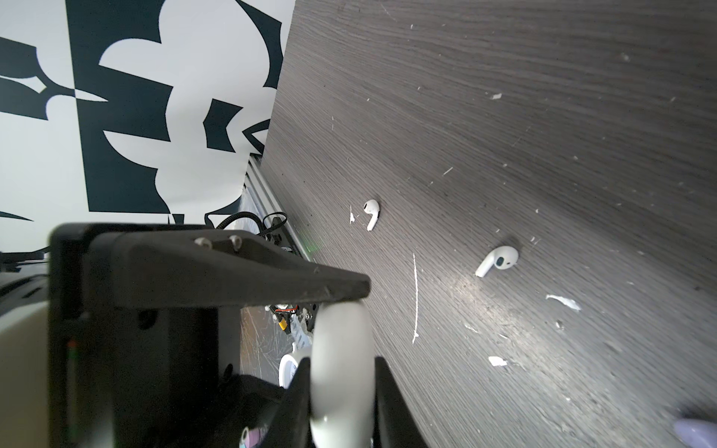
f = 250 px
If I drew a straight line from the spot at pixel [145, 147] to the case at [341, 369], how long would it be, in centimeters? 59.7 cm.
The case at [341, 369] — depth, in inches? 2.8 in.
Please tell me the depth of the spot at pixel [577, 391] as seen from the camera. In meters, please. 0.145 m.
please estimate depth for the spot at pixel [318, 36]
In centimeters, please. 36.5 cm.
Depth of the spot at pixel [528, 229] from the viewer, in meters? 0.165 m.
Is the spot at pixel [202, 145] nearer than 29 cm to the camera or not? Nope.
